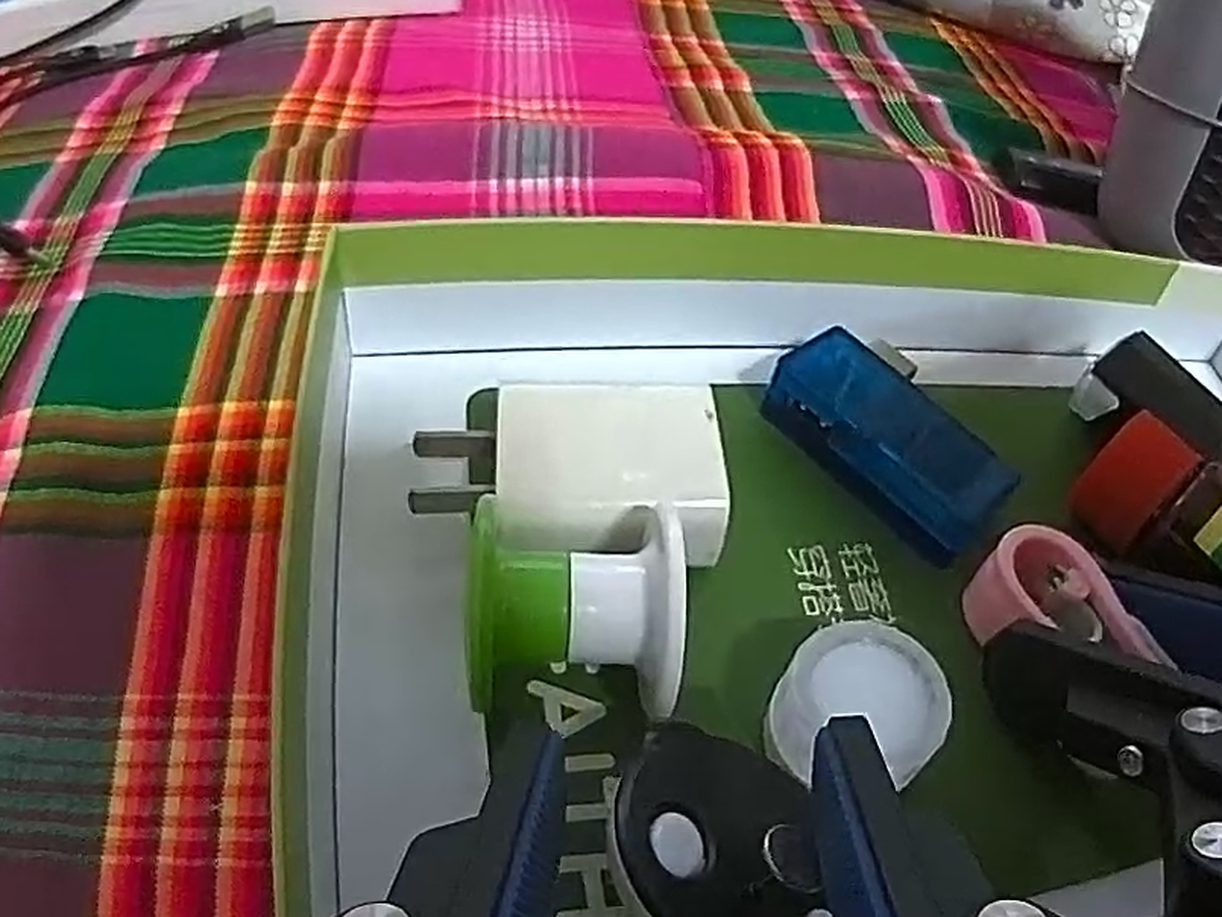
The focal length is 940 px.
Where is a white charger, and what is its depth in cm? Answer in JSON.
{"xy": [609, 447], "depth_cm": 15.8}
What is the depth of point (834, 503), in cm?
18.5
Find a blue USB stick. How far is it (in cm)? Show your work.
Position in the image: (882, 447)
Edges: (846, 489), (930, 395)
Size in the image = sqrt((930 - 846)**2 + (489 - 395)**2) = 126 px
Physical size ~ 2.6 cm
Depth = focal length * physical size / size in the image = 940 * 2.6 / 126 = 19.4 cm
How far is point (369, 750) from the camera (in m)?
0.138
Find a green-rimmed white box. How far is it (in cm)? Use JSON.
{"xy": [685, 249], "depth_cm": 18.5}
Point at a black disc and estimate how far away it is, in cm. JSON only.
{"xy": [730, 887], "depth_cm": 11.8}
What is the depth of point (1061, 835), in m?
0.147
